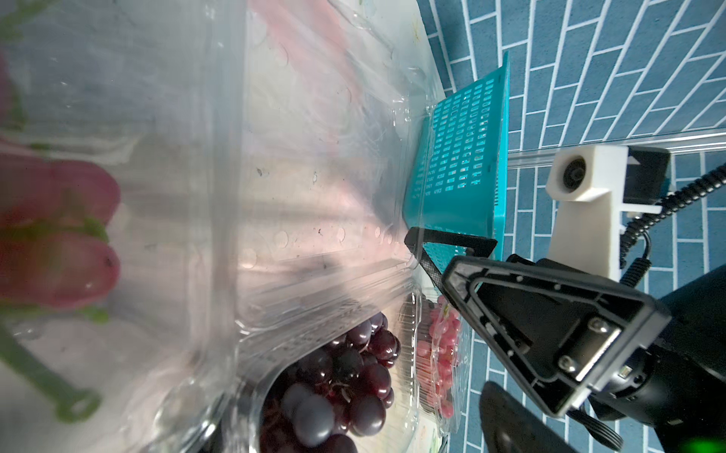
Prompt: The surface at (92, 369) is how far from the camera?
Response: around 9 centimeters

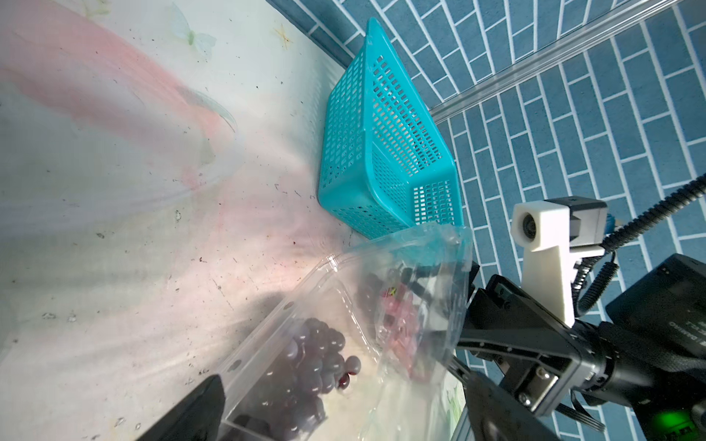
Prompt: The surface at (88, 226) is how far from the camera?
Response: around 15 centimeters

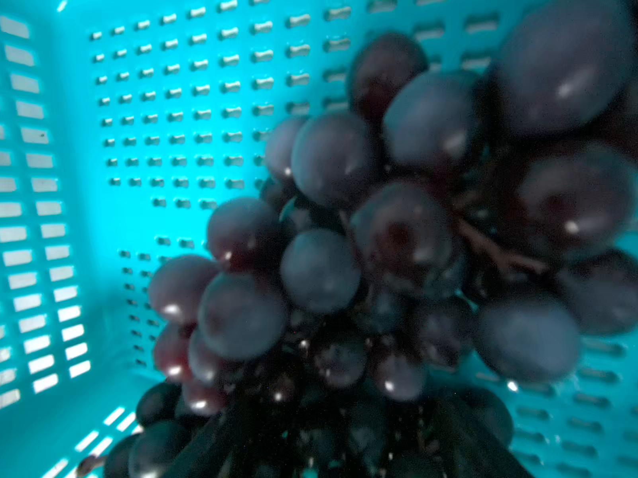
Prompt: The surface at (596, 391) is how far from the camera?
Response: around 8 centimeters

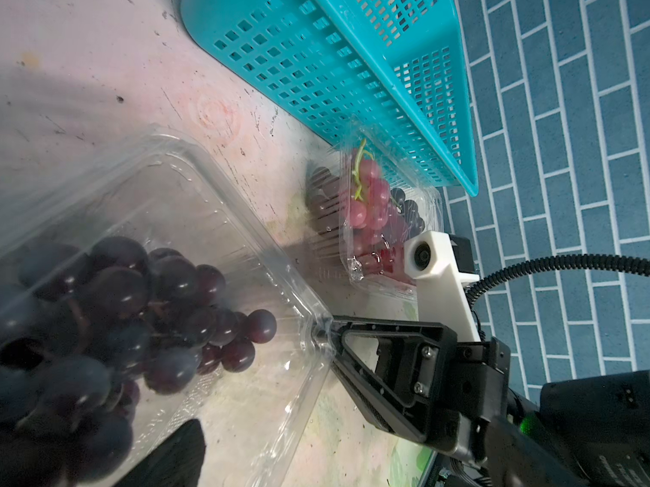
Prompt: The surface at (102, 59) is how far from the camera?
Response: around 16 centimeters

